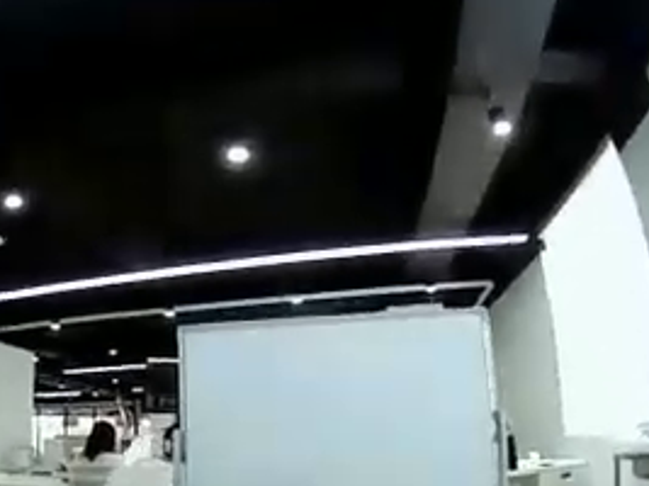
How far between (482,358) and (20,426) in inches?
183.64

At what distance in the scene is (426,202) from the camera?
4.027 metres

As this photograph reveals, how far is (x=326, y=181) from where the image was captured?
12.778 feet

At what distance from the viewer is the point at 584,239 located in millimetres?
3799

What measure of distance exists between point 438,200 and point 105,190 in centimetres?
253.4

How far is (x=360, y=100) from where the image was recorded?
312.0 centimetres

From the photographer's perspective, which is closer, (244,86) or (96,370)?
(244,86)

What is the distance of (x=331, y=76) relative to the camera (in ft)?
9.531

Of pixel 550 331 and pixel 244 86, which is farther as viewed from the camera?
pixel 550 331

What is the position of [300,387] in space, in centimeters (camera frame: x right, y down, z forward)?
(-5.9, 38.4, 134.0)

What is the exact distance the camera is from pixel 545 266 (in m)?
4.612

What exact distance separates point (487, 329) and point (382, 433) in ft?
1.463

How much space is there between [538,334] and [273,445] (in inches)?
162.72

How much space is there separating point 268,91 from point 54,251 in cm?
254.3

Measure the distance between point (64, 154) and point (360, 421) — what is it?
2698mm

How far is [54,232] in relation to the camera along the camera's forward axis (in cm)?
381.0

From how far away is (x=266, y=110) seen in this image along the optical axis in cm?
309.6

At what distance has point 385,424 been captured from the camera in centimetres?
132.7

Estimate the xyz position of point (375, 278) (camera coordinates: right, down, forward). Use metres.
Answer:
(0.578, 0.377, 5.775)

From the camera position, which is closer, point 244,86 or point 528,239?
point 244,86

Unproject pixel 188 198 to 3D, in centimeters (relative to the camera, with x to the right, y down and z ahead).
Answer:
(-101.1, -35.1, 378.8)

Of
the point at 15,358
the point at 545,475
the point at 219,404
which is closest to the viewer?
the point at 219,404

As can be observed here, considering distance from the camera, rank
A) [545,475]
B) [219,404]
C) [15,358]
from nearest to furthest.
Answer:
1. [219,404]
2. [545,475]
3. [15,358]
